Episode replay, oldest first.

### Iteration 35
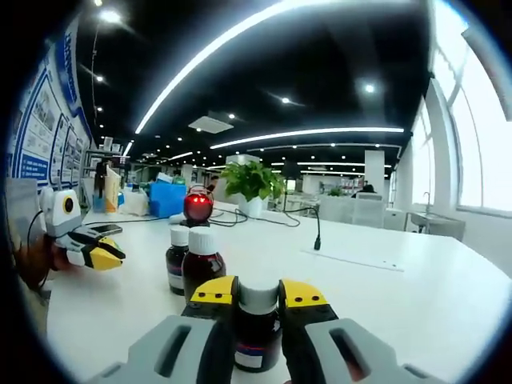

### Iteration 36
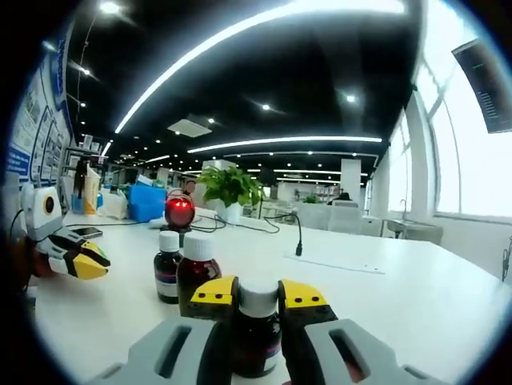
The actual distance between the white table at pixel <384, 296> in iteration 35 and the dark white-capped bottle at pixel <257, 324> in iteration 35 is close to twenty-five centimetres.

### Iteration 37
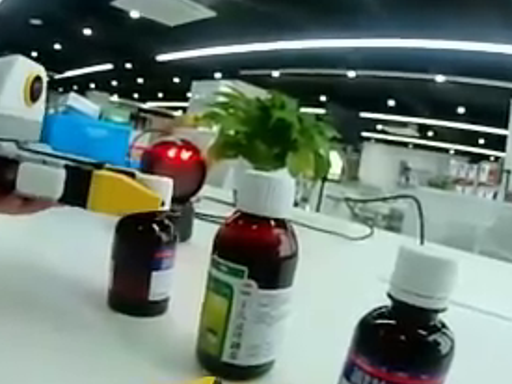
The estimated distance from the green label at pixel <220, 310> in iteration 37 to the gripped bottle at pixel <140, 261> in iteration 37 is nine centimetres.
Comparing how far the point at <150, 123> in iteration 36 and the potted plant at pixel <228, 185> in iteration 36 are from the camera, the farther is the point at <150, 123> in iteration 36.
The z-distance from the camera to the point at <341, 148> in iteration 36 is four hundred forty-one centimetres.
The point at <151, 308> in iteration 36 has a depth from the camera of fifteen centimetres.
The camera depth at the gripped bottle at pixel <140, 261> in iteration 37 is twenty-six centimetres.
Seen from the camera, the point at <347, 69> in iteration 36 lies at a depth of one hundred seventy-nine centimetres.
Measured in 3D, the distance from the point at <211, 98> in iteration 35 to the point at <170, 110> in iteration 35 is one hundred twenty-four centimetres.
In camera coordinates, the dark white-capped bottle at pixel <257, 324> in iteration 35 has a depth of nine centimetres.
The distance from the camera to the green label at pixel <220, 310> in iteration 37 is twenty centimetres.
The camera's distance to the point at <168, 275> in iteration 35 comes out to twenty centimetres.
